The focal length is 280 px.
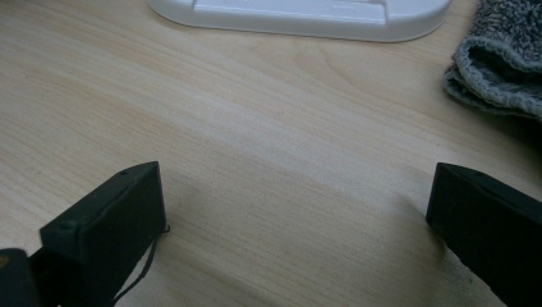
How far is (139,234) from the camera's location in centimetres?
7.0

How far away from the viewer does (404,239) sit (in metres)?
0.095

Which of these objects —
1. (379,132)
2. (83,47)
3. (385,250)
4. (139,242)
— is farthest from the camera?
(83,47)

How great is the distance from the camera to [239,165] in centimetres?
10.8

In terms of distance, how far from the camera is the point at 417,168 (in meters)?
0.107

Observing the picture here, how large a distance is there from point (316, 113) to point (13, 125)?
128 mm

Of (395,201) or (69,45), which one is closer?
(395,201)

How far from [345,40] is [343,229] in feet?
0.309

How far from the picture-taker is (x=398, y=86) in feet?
0.410

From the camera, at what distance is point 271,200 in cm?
10.1

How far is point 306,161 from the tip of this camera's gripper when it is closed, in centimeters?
0.8

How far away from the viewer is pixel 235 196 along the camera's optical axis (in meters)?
0.102

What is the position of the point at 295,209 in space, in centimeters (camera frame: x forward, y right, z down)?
(10.0, 0.9, 2.0)

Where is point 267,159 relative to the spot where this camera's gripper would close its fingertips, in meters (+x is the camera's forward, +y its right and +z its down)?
(-0.004, -0.010, -0.006)

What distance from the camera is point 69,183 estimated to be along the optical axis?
0.105 m

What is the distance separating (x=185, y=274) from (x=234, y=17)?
11.7 cm

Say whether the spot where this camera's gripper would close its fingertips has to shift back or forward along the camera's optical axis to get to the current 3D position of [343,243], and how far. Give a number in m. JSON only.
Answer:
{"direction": "back", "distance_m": 0.018}

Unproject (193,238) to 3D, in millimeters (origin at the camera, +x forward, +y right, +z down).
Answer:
(95, -26, 29)

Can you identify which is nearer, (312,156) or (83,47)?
(312,156)

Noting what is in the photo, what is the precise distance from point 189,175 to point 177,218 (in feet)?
0.054

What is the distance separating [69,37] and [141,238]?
5.03 inches

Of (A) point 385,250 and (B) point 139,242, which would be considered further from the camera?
(A) point 385,250

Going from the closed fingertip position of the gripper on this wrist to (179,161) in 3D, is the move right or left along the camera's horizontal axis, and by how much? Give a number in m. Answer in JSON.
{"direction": "left", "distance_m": 0.044}

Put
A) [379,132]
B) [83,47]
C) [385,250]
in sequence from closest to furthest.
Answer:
[385,250] < [379,132] < [83,47]

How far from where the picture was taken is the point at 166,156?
0.110 meters

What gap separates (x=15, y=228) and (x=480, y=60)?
18.1 centimetres

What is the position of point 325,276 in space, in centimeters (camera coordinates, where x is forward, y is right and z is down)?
(8.9, 1.8, 4.0)
